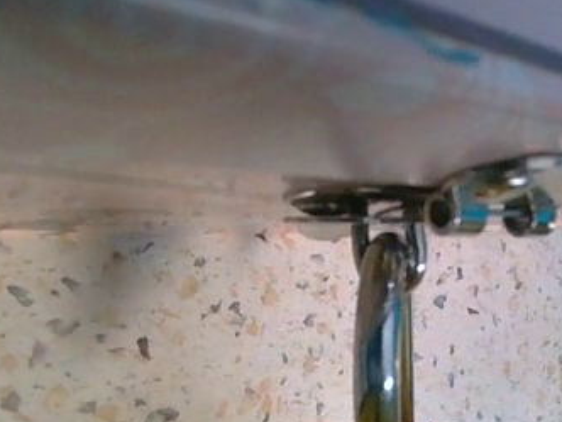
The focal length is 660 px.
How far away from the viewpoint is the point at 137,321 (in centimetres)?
11.0

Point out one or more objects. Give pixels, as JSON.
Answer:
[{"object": "hasp", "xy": [520, 183]}]

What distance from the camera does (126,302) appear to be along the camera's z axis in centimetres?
10.9

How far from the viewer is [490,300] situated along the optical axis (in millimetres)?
161

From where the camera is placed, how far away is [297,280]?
0.128 meters

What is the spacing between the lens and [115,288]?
0.109m

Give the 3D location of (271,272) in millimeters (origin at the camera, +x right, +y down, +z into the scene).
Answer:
(-1, 11, 125)

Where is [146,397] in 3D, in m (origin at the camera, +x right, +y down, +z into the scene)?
(-0.021, 0.030, 0.109)

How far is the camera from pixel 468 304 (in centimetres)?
15.6

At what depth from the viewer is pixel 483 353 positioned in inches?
6.17

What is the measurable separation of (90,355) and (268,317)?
0.032 meters

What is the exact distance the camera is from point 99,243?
0.108 meters
